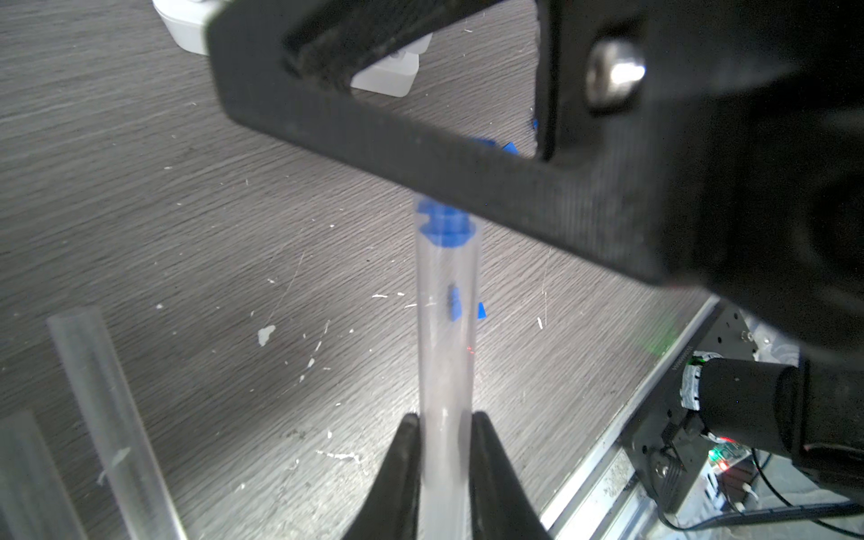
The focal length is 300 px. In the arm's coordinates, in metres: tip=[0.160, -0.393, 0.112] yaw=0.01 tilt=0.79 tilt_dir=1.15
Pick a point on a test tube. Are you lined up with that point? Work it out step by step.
Test tube: pixel (79, 332)
Going straight down, the gripper lands at: (373, 387)
Offset right in the picture: about -0.137 m
Offset up in the picture: about 0.030 m
Picture right, in the arm's axes = (cos(yaw), sin(yaw)) = (cos(0.01), sin(0.01)) = (1.000, 0.010)
Picture up, in the arm's axes = (-sin(yaw), cos(yaw)) = (-0.010, 1.000)
Move = offset right * picture right + offset up * picture up = -0.137 * (1.000, 0.010) + 0.030 * (-0.010, 1.000) = (-0.137, 0.029) m
New position = tip + move = (0.160, -0.393) + (-0.137, 0.029) = (0.023, -0.364) m
Length of the move = sqrt((-0.137)^2 + 0.029^2) = 0.140 m
Lined up (within 0.02 m)? 0.140 >= 0.02, so no
